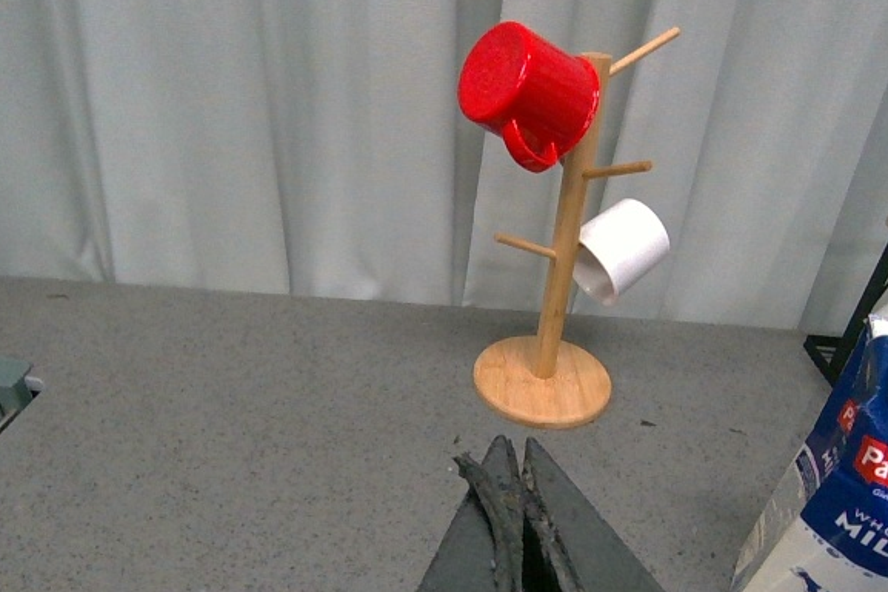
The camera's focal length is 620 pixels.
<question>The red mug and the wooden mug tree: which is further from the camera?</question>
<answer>The wooden mug tree</answer>
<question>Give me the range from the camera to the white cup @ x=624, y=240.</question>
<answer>50.2 cm</answer>
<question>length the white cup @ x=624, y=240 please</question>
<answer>9.1 cm</answer>
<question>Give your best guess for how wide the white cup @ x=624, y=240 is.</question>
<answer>6.0 cm</answer>
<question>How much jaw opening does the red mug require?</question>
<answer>9.3 cm</answer>
